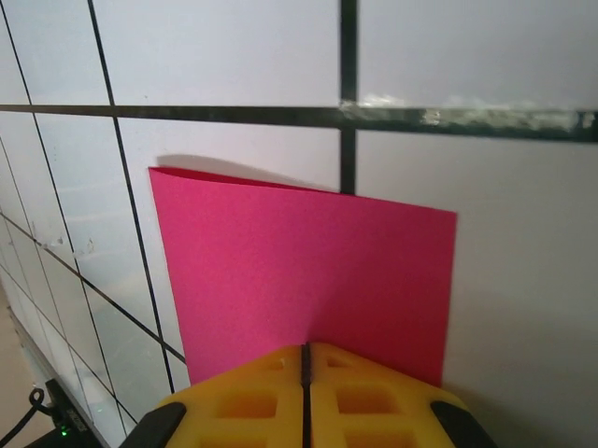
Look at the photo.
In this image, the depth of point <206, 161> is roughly 0.101 m.
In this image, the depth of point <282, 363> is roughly 0.079 m.
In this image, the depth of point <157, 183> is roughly 0.115 m.
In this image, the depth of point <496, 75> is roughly 0.050 m.
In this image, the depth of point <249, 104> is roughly 0.083 m.
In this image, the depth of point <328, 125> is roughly 0.071 m.
